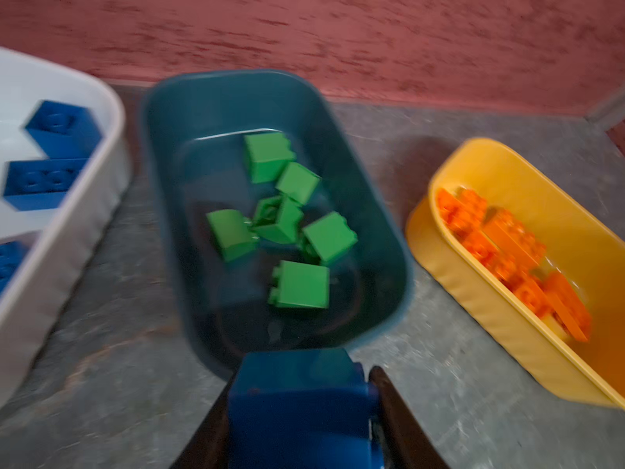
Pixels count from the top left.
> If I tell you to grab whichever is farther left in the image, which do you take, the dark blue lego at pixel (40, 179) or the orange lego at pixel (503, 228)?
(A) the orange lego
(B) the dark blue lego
B
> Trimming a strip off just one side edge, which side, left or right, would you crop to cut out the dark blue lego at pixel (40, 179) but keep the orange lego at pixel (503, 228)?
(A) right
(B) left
B
